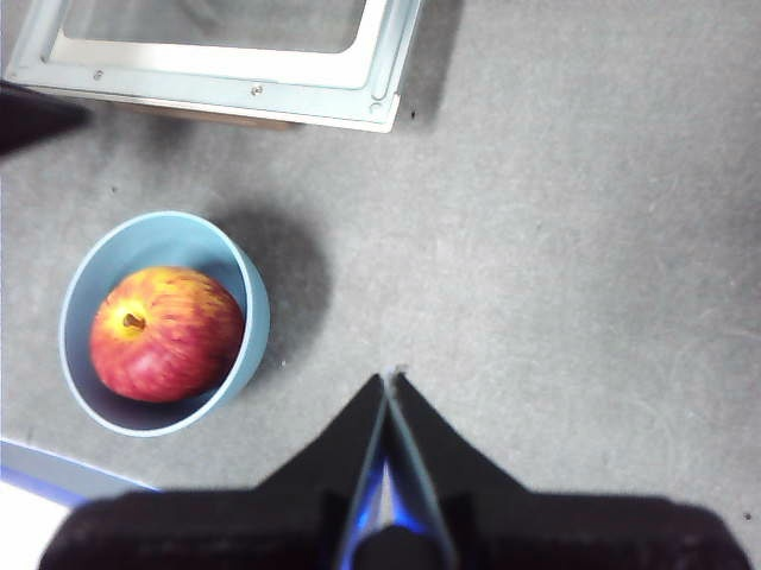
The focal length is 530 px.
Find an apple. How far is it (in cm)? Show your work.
Position in the image: (164, 334)
Edge pixels: (166, 266), (166, 401)
Size in pixels = 401 - 266 = 135 px
Physical size ≈ 7.3 cm
Distance from the camera = focal length * physical size / size in pixels = 530 * 7.3 / 135 = 28.7 cm
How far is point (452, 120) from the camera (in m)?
0.33
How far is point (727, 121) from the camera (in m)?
0.28
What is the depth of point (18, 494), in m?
0.37
